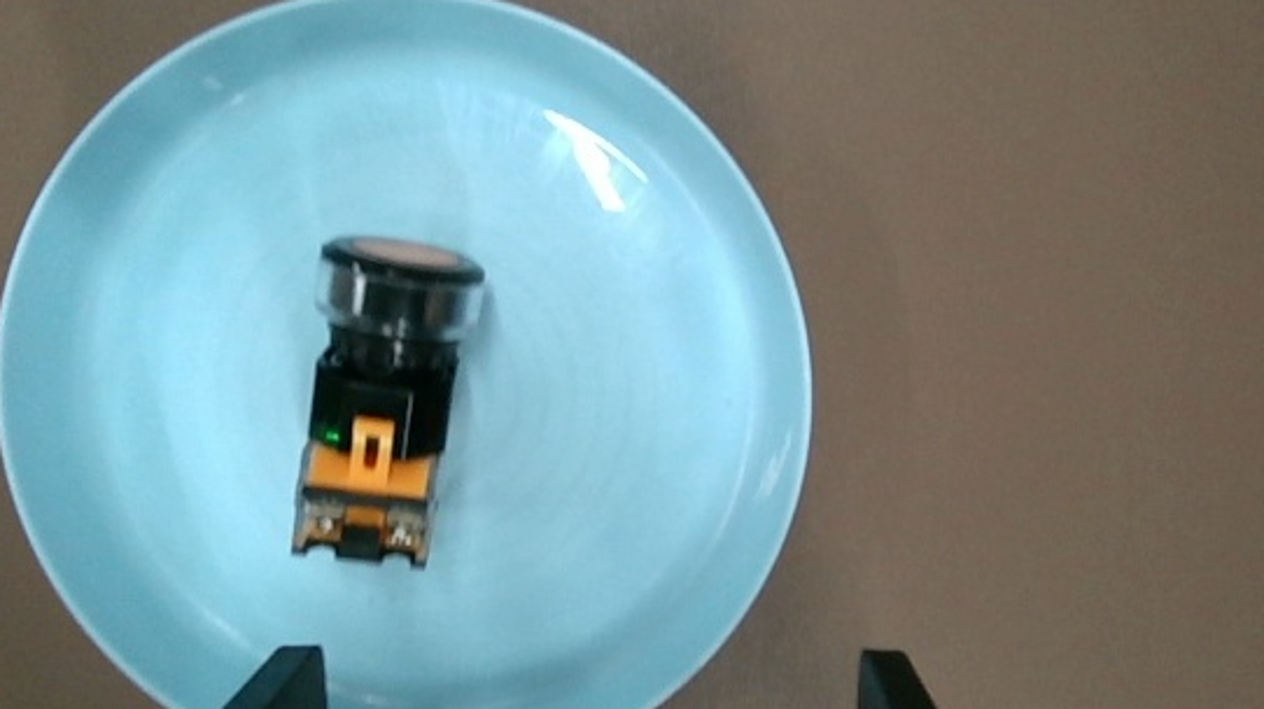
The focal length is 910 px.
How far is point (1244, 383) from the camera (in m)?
0.239
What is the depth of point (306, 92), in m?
0.212
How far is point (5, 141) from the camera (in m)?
0.215
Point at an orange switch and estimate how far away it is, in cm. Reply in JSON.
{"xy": [381, 397], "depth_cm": 19.0}
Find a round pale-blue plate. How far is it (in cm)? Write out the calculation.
Location: (665, 253)
Endpoints: (21, 235), (786, 532)
Span in the image = √((786 − 21)² + (532 − 235)²) = 821 px
Actual span ≈ 18.7 cm
Depth = focal length × actual span ÷ span in the image = 910 × 18.7 ÷ 821 = 20.7 cm
